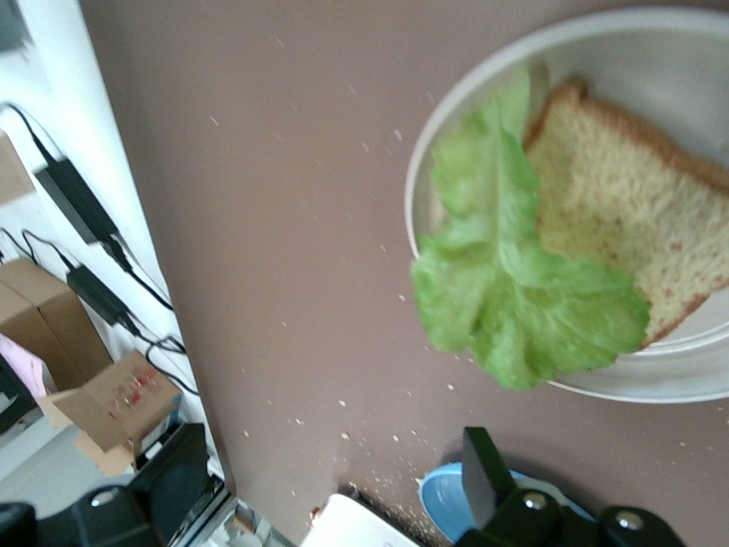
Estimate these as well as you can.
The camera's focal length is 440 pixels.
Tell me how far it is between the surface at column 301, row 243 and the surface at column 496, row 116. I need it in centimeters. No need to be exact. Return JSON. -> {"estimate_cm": 21}
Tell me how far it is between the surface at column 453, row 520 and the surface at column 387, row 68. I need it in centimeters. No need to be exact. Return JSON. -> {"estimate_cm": 44}
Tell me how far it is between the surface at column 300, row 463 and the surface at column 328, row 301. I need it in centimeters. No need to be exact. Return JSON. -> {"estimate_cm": 39}
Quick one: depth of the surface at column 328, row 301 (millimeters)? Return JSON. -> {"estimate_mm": 389}
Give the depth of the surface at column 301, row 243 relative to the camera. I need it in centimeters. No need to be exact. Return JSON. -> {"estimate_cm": 36}
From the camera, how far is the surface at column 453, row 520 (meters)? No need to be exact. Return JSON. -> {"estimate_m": 0.46}
